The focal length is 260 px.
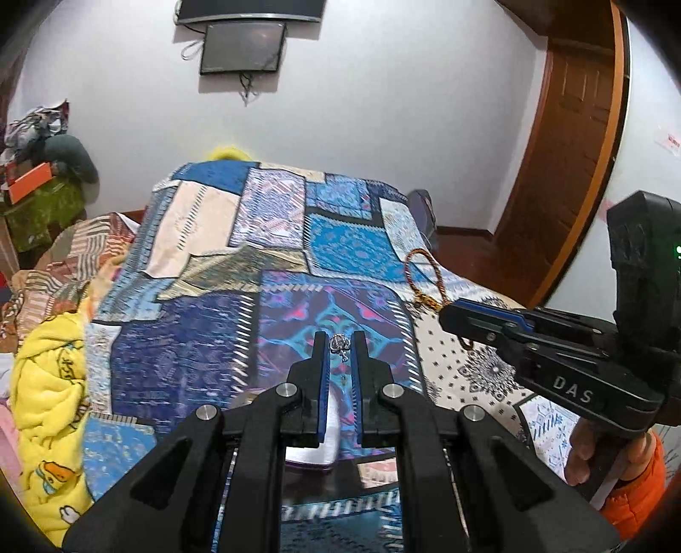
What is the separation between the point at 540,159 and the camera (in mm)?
1419

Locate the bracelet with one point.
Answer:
(419,277)

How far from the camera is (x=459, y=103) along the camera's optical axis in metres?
1.31

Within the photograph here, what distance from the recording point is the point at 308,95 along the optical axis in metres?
1.13

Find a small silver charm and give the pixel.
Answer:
[339,343]

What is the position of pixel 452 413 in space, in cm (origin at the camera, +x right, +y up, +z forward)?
(3.5, -4.4, 6.9)

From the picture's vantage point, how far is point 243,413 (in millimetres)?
69

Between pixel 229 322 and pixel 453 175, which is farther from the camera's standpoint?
pixel 453 175

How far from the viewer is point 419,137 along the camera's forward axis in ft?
4.67

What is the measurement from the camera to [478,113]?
4.504 feet

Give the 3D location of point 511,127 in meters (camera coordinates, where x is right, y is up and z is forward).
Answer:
(1.326, 1.147, 1.483)

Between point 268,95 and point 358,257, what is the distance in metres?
1.08

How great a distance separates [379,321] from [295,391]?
0.27 m

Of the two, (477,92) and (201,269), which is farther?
(477,92)

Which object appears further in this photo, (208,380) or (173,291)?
(173,291)

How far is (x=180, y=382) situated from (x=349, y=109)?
4.751 ft

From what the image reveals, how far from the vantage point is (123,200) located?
1.11m

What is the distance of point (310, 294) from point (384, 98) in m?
1.37

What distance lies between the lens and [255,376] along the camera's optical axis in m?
0.25
